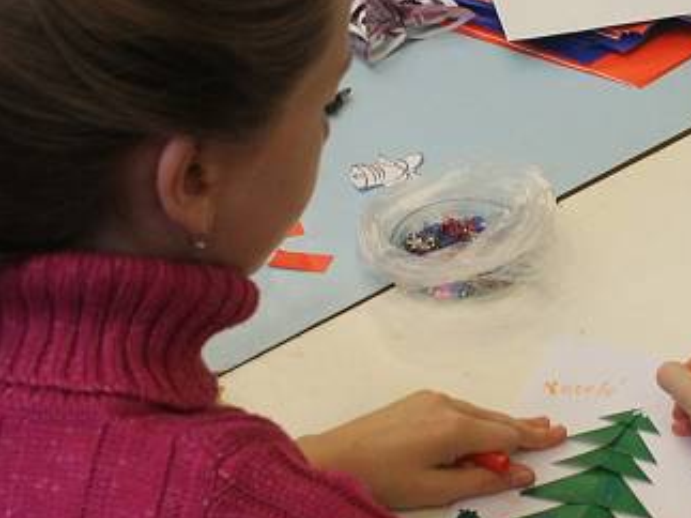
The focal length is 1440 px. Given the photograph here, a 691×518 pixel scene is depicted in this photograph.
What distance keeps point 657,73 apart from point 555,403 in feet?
1.52

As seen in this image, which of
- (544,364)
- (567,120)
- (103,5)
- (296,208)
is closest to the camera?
(103,5)

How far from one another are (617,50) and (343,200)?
332mm

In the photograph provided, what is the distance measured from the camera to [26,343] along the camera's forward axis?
72 centimetres

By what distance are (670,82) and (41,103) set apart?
2.50ft

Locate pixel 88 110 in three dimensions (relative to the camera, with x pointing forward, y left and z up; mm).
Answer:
(672, 114, 67)

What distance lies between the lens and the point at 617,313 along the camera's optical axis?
3.36 ft

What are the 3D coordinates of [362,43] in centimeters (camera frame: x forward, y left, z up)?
(140, -2, 21)

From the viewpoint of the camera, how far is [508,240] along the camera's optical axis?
1.08 metres

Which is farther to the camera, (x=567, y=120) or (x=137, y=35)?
(x=567, y=120)

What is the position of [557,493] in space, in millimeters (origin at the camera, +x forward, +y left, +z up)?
(882, -131, -145)

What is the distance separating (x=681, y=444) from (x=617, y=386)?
0.23 ft

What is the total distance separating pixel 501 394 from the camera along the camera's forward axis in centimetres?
97

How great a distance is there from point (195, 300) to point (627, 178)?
0.53m

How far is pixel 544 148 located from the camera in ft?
4.00

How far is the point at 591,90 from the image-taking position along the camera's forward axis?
1.30 meters

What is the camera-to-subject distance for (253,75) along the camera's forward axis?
717mm

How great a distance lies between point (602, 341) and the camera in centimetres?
100

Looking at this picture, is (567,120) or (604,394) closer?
(604,394)

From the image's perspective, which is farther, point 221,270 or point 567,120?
point 567,120

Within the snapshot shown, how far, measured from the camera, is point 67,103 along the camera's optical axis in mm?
669

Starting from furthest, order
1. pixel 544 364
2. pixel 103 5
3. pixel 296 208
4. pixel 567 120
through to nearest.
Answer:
pixel 567 120, pixel 544 364, pixel 296 208, pixel 103 5

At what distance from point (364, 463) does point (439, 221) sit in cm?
30
